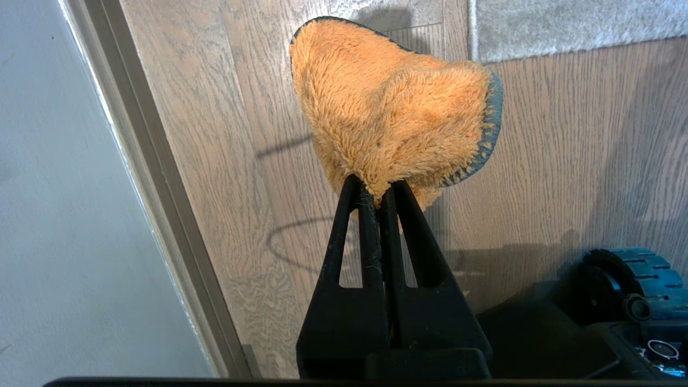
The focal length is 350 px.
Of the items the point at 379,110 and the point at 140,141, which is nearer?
the point at 379,110

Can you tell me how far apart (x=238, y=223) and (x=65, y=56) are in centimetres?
27.6

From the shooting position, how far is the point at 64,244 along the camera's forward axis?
32.4 cm

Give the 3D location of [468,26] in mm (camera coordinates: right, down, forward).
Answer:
(143, -199, 400)

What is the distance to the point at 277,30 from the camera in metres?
0.412

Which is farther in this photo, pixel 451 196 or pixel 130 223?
pixel 451 196

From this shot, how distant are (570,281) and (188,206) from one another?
585mm

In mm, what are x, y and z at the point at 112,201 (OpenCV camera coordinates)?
(-256, 2, 385)

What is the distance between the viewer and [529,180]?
1.565 ft

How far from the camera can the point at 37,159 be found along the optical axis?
304 mm

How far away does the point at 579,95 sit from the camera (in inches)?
16.87

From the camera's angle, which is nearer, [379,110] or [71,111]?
[379,110]

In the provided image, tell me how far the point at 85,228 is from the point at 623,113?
0.628 m

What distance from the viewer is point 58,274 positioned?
31.6cm

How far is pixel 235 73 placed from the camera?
432mm

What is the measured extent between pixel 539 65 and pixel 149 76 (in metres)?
0.477

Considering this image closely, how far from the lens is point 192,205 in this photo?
0.508 metres

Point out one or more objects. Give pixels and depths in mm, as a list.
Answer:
- cloth [392,112]: 128 mm
